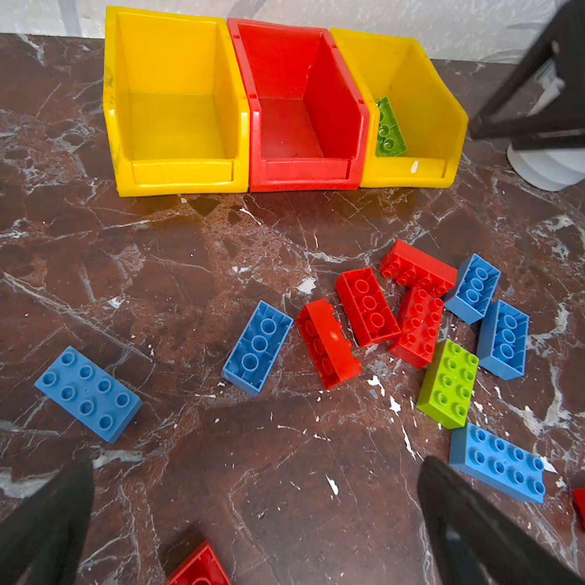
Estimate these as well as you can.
length estimate for the blue lego near <505, 325>: 7.2 centimetres
object width the small blue studded plastic brick near <485, 458>: 3.6 centimetres
width (the blue lego near <505, 325>): 4.3 centimetres
